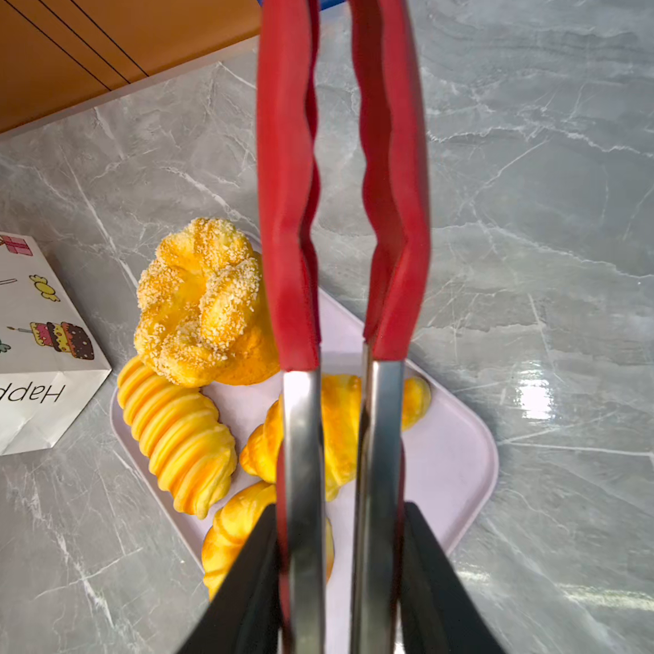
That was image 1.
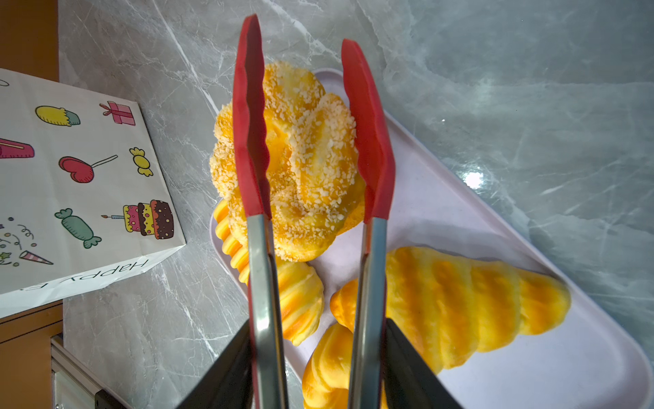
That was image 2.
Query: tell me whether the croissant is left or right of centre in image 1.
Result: left
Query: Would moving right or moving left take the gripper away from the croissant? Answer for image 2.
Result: left
